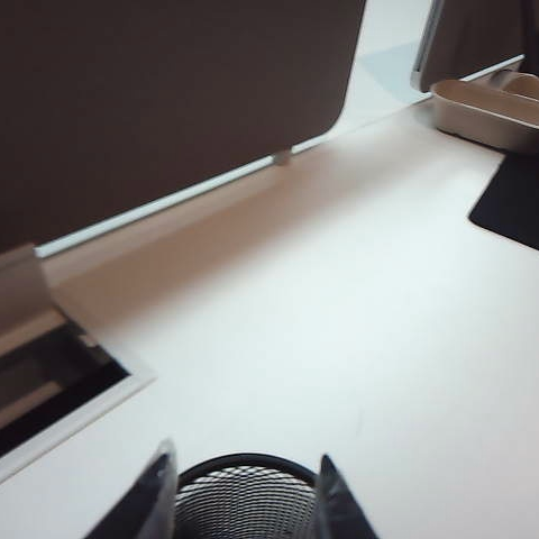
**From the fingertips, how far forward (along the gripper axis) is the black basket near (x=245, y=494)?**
Around 7.7cm to go.

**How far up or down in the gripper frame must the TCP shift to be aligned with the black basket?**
That's 10.6cm down, gripper frame.

